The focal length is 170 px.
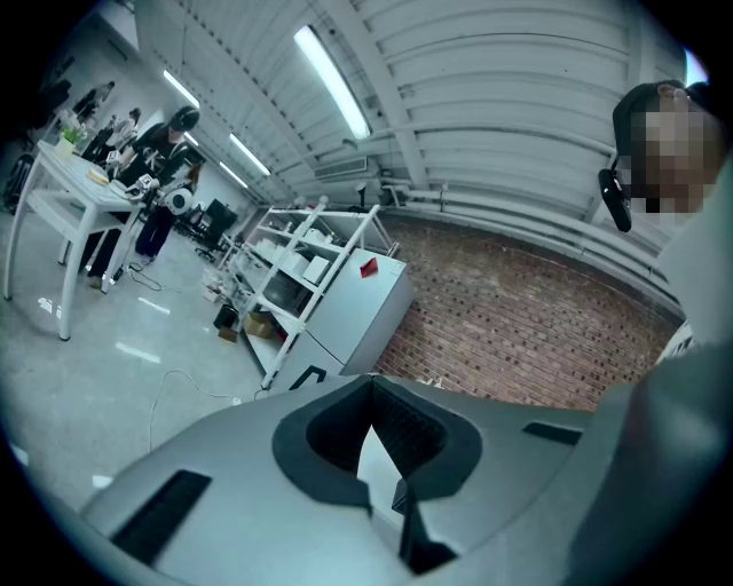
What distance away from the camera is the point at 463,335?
4.647 feet

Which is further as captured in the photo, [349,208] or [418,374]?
[349,208]

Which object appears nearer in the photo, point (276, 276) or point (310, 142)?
point (276, 276)

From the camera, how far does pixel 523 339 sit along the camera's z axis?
116.5cm

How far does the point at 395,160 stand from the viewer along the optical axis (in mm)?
1968

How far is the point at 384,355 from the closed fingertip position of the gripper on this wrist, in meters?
1.637

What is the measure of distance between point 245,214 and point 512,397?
6.539 m

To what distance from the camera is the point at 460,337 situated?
141.8 centimetres

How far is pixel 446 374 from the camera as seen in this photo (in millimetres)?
1333

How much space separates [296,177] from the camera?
350.0 centimetres

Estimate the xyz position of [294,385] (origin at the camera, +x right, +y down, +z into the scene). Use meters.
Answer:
(-0.431, 0.548, 0.889)

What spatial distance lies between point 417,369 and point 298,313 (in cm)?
146.0

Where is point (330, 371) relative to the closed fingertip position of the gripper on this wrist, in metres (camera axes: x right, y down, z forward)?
(-0.279, 0.511, 1.024)

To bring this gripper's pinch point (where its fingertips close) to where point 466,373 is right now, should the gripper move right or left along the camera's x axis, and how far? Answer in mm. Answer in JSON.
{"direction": "right", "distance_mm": 814}

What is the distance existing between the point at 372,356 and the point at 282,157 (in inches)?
165.16

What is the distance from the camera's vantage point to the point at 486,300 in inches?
57.07

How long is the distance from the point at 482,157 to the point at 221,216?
18.891 ft

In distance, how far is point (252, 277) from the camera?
7.125ft

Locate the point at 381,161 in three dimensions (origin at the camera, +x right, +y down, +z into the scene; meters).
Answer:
(0.180, -1.818, 2.099)

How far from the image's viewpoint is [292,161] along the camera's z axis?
295.5 centimetres

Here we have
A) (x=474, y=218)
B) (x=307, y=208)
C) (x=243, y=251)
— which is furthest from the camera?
(x=243, y=251)

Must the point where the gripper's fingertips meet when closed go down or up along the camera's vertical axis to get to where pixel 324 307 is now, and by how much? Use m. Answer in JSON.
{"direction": "down", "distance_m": 0.080}

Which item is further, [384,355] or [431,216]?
[431,216]

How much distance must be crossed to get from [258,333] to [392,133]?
2778 mm

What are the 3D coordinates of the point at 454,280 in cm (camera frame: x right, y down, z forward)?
(87.0, -10.4, 166.8)

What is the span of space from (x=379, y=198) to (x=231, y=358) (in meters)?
2.678

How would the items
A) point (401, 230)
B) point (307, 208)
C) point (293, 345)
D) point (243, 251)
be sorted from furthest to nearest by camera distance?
point (243, 251)
point (307, 208)
point (401, 230)
point (293, 345)
